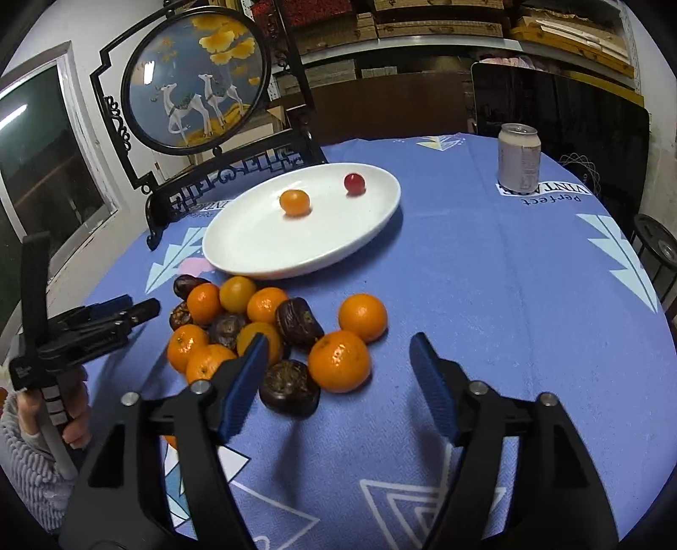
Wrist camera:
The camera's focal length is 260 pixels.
viewer distance to the spot at pixel 441,327: 7.1 inches
camera-nearest of the spot at pixel 320,284 and the spot at pixel 168,265: the spot at pixel 320,284
which farther the spot at pixel 475,109 vs the spot at pixel 261,480: the spot at pixel 475,109
